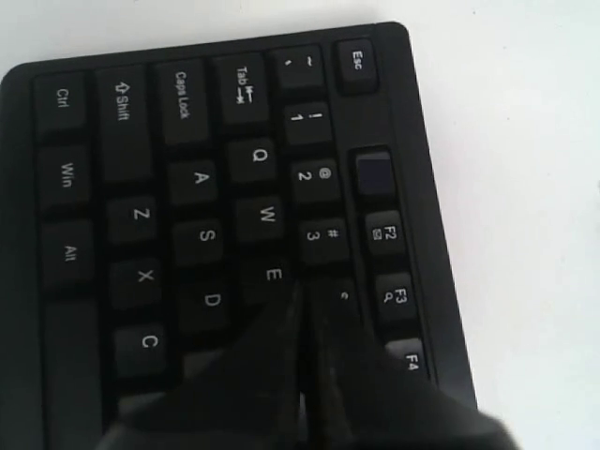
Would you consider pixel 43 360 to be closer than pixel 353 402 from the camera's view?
No

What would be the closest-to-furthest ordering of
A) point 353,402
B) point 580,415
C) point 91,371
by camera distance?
point 353,402, point 91,371, point 580,415

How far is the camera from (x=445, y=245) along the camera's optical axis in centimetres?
14.5

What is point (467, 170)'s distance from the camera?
171 millimetres

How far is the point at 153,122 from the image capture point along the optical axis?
0.145 metres

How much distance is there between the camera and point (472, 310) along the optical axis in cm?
16.3

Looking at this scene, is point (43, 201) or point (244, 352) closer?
point (244, 352)

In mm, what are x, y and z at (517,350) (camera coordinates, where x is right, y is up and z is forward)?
(75, -50, 162)

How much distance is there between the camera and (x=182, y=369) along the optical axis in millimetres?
133

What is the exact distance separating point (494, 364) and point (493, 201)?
0.057 meters

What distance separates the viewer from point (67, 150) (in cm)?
14.3

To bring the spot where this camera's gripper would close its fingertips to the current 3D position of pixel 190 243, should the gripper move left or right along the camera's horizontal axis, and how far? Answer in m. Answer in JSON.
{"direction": "left", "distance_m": 0.034}

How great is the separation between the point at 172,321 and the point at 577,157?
0.510 ft

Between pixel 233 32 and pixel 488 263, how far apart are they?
0.416 ft

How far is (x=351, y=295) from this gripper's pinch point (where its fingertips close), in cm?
2.4

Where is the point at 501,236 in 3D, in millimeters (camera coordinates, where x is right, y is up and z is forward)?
(73, -11, 168)

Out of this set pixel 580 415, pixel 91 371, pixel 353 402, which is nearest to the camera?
pixel 353 402

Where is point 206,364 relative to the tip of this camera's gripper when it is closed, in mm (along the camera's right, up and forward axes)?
(-28, -12, 13)

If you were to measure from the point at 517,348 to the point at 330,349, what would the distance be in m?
0.111

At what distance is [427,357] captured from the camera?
0.447 ft

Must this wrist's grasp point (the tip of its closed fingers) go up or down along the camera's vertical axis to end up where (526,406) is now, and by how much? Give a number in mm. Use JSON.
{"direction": "down", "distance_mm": 34}

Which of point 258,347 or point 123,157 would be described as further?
point 123,157

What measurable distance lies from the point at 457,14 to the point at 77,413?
7.45 inches

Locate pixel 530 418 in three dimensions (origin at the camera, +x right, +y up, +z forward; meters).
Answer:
(0.078, -0.072, 0.158)

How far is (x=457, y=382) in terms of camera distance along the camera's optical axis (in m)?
0.137

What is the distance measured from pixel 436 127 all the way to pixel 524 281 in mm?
64

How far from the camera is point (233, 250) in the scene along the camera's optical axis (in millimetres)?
140
